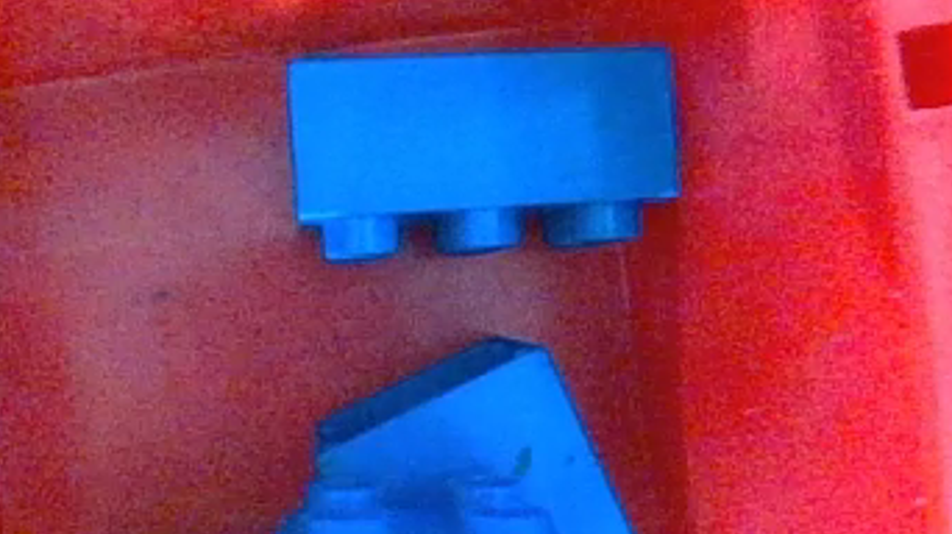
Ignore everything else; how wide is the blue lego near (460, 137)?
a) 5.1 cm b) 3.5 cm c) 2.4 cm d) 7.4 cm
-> c
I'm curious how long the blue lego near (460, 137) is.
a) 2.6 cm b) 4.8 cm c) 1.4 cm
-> b
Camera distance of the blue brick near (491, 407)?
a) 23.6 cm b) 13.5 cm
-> b
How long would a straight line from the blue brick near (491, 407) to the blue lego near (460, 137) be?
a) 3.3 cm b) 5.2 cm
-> a
